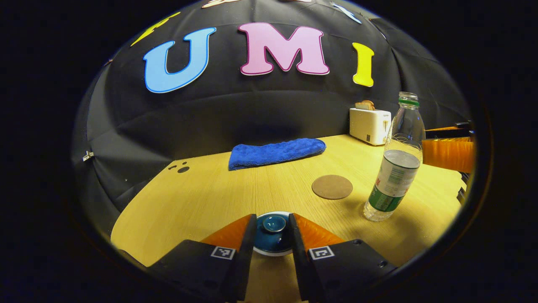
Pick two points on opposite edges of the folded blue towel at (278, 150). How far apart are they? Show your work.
True size ≈ 35.2 cm
Edges: (230, 158), (325, 144)
Size in the image = sqrt((325 - 230)^2 + (158 - 144)^2) = 96 px
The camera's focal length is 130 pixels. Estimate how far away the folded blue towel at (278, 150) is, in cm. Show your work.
Depth = focal length * true size / size in the image = 130 * 35.2 / 96 = 47.7 cm
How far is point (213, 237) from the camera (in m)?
0.082
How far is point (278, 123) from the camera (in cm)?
54.5
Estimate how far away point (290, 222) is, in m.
0.120
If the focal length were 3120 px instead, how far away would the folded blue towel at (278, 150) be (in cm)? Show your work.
Depth = focal length * true size / size in the image = 3120 * 35.2 / 96 = 1144.0 cm
